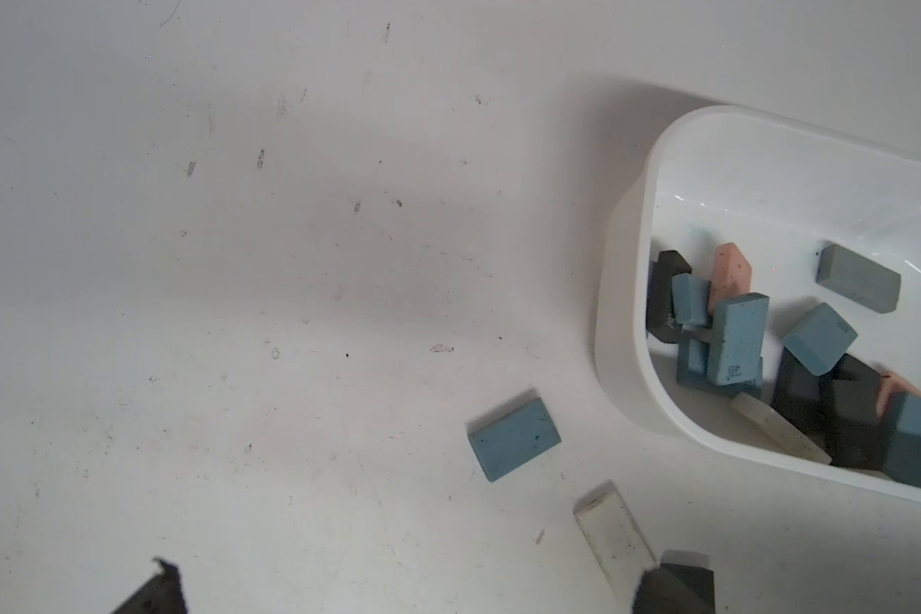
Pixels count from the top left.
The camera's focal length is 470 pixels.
In the real world, how wide is the blue eraser?
Answer: approx. 2.5 cm
I'd like the real length of the blue eraser, please.
Answer: approx. 4.5 cm
How far away does the blue eraser sit from the point where this was shot?
Answer: approx. 24.9 cm
